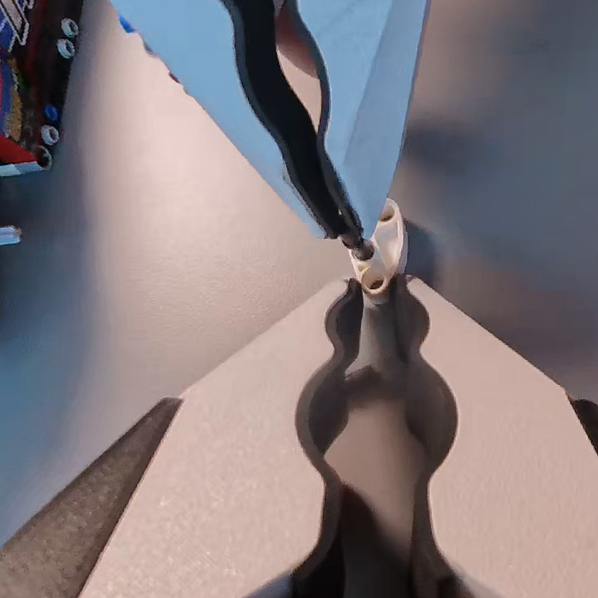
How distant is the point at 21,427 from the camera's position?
0.593 feet

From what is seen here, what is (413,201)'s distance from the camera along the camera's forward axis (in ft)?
0.533

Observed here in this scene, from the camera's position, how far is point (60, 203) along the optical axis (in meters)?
0.204

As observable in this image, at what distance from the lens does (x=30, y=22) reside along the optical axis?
22.0cm

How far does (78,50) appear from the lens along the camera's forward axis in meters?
0.224

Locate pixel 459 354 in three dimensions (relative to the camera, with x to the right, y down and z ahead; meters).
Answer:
(0.028, 0.010, 0.103)

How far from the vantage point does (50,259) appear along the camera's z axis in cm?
19.8

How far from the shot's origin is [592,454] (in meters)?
0.080

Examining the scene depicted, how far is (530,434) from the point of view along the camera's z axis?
0.278ft

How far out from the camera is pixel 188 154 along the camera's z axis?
194mm
